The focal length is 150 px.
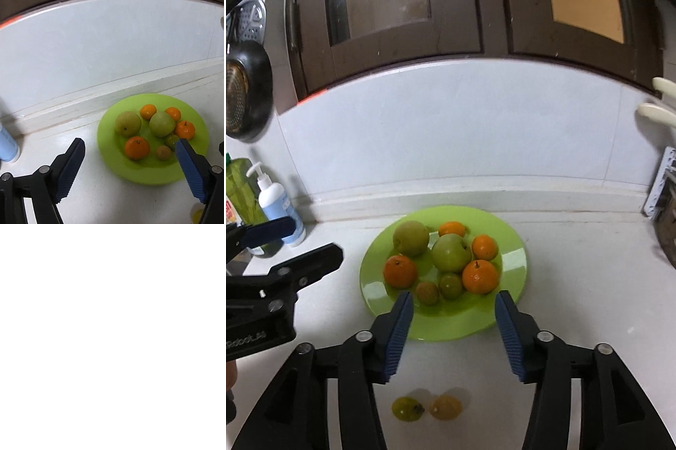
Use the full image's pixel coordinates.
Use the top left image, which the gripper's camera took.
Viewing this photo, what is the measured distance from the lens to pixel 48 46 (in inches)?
9.41

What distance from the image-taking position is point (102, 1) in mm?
213

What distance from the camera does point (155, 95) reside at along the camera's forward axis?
347 mm

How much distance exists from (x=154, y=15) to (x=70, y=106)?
0.28 m

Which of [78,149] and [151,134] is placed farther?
[151,134]

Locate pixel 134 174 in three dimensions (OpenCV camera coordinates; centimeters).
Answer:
(3.4, 10.2, 22.2)

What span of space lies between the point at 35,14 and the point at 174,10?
293 millimetres

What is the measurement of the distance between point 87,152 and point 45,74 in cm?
17.7

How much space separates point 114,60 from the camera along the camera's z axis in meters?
0.30

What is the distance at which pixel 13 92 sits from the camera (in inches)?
10.60

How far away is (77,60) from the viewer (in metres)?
0.28

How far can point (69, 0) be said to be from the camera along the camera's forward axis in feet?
0.77

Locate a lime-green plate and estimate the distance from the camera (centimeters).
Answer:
(132, 172), 22.5 centimeters

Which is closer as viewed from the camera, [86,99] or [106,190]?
[106,190]

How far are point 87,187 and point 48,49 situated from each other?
257 millimetres

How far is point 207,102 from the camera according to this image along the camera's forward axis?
0.34m

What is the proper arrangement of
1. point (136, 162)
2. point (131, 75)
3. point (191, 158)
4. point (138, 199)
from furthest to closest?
1. point (131, 75)
2. point (136, 162)
3. point (138, 199)
4. point (191, 158)

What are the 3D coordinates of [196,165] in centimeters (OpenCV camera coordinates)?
(4.7, 3.1, 7.0)
